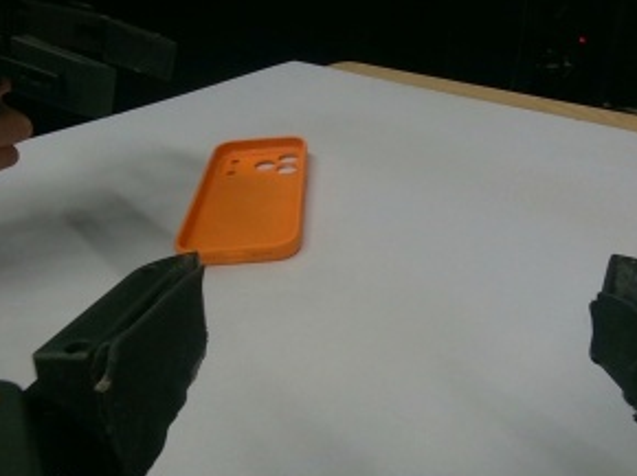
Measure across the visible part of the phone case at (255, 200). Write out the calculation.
Real size ≈ 7.6 cm
Opposite edges: (194, 200), (302, 200)
Size in pixels = 302 - 194 = 108 px
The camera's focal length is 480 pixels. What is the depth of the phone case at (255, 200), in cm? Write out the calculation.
Distance = focal length × real size / size in pixels = 480 × 7.6 / 108 = 33.8 cm
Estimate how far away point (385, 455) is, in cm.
17.5
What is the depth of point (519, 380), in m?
0.198
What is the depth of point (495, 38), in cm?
150.6
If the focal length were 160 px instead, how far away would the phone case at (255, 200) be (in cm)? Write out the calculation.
Distance = focal length × real size / size in pixels = 160 × 7.6 / 108 = 11.3 cm
